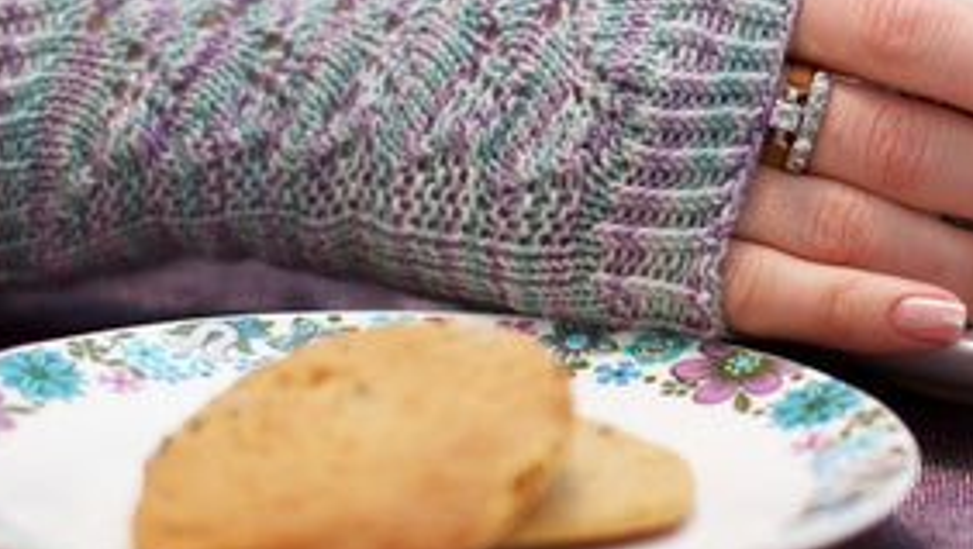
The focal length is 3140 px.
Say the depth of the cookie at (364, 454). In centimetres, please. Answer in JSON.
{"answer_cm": 52.9}
